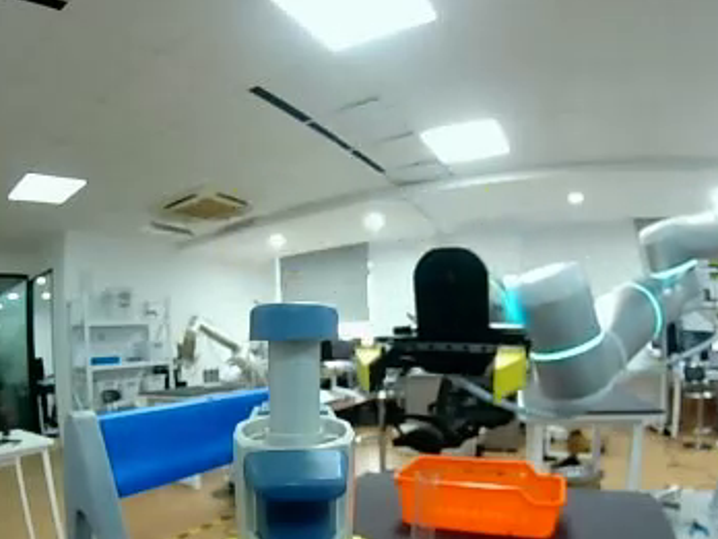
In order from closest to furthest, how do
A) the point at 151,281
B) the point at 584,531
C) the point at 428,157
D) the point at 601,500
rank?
the point at 584,531 < the point at 601,500 < the point at 428,157 < the point at 151,281

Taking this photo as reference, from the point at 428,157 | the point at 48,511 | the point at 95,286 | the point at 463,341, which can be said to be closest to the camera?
the point at 463,341

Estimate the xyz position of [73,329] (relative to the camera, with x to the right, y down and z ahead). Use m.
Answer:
(-3.144, 0.520, 4.093)

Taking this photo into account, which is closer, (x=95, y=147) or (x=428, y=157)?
(x=95, y=147)

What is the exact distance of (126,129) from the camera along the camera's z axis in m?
2.621

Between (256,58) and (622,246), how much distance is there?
4.700 meters

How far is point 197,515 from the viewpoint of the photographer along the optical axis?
2.325 m

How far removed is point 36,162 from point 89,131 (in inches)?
25.35

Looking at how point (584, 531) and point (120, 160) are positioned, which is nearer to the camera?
point (584, 531)

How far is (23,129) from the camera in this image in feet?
7.156

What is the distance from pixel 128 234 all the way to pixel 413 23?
4.346 meters

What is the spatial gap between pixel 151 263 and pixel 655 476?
19.120ft

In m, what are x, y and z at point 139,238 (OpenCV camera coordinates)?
(-2.717, -0.501, 5.052)

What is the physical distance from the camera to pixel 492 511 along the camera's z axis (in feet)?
1.949

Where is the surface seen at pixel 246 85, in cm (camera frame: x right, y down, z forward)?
(-61.8, -114.4, 243.7)

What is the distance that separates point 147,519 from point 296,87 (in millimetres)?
2886

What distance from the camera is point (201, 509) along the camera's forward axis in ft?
8.007

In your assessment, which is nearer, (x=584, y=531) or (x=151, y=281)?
(x=584, y=531)

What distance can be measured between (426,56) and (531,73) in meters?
0.669

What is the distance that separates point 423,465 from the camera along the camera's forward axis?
786mm

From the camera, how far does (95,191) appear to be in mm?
3468

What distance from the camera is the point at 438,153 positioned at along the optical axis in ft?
11.649

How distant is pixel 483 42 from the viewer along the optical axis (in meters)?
2.124
